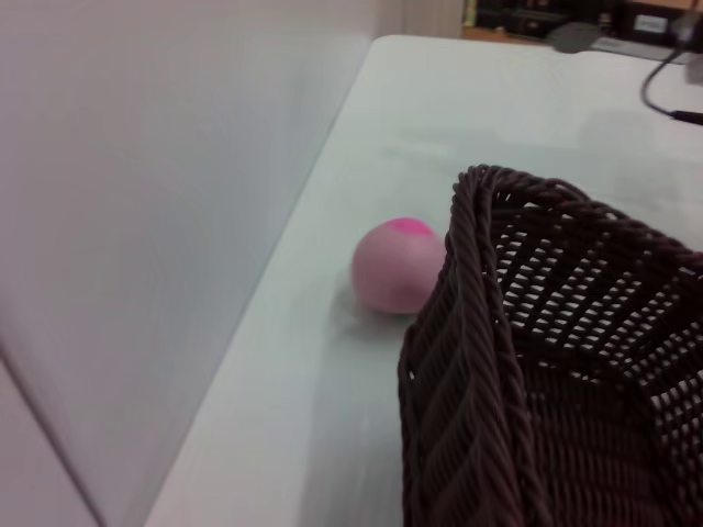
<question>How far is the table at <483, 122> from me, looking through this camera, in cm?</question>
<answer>62.0</answer>
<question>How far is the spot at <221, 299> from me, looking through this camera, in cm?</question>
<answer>41.1</answer>
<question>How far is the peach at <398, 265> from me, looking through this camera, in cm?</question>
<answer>40.7</answer>
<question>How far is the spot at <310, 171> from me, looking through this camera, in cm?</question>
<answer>56.6</answer>
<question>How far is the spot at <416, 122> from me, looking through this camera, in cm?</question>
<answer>62.2</answer>
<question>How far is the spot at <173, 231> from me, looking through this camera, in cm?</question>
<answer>33.5</answer>
